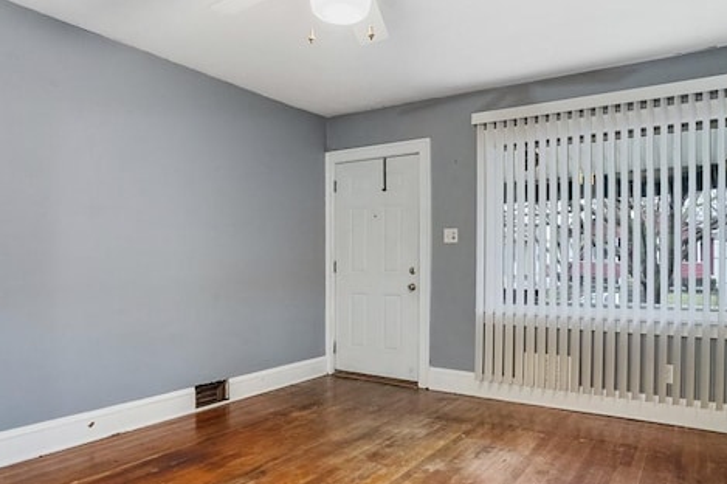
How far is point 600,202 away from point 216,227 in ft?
9.45

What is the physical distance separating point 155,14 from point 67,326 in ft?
6.29

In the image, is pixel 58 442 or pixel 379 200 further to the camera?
pixel 379 200

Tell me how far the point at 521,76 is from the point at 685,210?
1.51m

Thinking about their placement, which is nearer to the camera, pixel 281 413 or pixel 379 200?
pixel 281 413

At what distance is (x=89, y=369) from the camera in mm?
3129

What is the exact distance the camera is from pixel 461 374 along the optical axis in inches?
172

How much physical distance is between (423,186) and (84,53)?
110 inches

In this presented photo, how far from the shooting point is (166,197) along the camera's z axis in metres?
3.65

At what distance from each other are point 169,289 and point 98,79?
1460 millimetres

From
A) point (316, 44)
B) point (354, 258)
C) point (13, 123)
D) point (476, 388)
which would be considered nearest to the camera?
point (13, 123)

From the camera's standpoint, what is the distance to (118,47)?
337 cm

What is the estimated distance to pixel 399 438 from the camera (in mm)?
3254

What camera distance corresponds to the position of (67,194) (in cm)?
306

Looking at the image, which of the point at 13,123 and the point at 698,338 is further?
the point at 698,338

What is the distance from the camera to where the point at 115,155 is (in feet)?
10.9

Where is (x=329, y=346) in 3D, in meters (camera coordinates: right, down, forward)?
(-0.35, 1.05, 5.11)

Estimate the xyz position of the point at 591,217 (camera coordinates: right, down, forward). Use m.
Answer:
(1.64, -0.17, 3.77)

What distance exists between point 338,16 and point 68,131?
1989mm

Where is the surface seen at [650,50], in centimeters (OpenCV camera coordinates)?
(191, -127, 352)

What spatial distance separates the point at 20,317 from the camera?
111 inches

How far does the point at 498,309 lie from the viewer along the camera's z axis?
13.7 feet

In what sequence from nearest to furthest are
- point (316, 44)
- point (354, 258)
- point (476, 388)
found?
point (316, 44)
point (476, 388)
point (354, 258)
